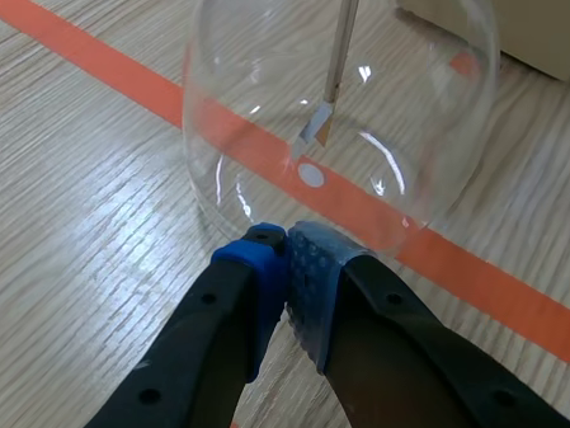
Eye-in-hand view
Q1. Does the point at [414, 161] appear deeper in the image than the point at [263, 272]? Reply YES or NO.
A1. YES

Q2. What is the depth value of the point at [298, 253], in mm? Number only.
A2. 137

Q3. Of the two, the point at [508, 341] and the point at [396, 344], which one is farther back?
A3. point at [508, 341]

